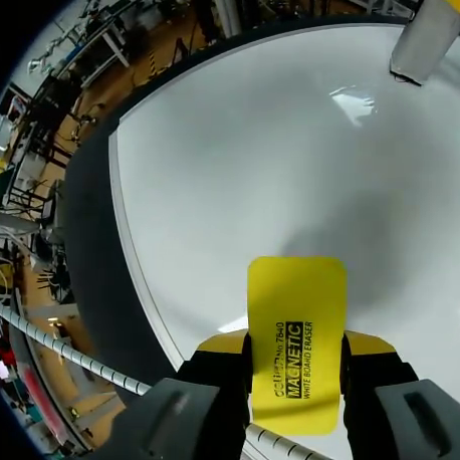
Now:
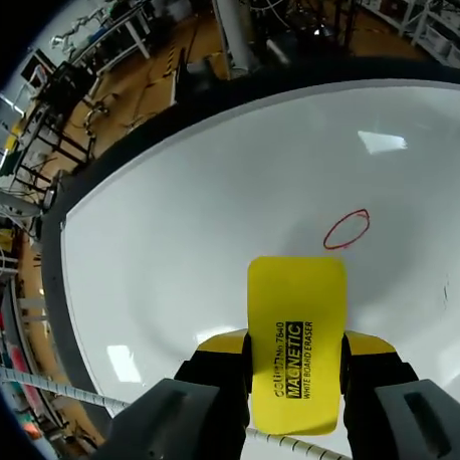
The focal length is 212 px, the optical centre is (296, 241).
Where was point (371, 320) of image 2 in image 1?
[440, 118]
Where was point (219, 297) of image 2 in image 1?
[342, 101]
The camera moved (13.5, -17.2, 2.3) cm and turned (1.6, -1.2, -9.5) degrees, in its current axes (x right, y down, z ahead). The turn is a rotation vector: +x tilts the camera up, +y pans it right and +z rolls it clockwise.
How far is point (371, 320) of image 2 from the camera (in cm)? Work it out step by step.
In image 1: (440, 118)
Lens distortion: too large to triangulate
Estimated depth ≈ 15.2 cm
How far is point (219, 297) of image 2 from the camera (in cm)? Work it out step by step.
In image 1: (342, 101)
Lens distortion: too large to triangulate
Estimated depth ≈ 15.7 cm
